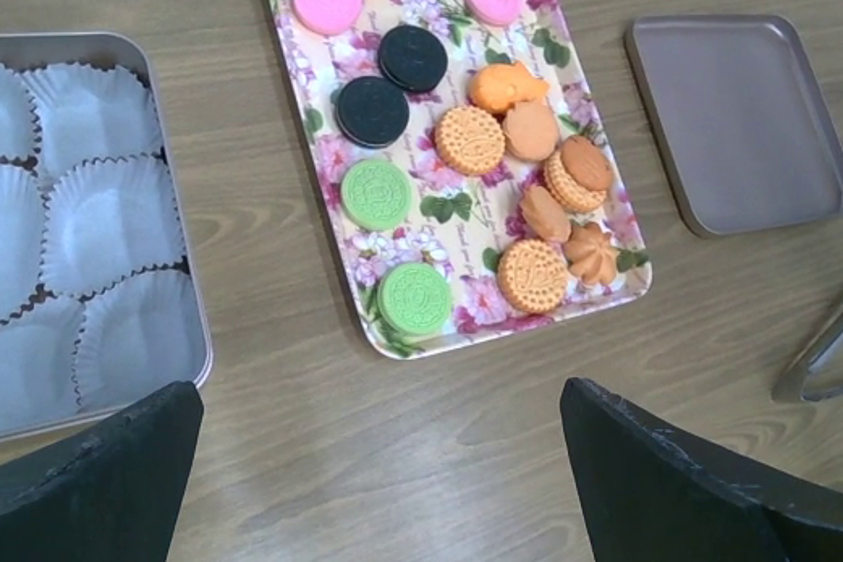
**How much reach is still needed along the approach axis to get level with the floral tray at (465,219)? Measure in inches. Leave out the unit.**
8.9

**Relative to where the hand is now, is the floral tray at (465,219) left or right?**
right

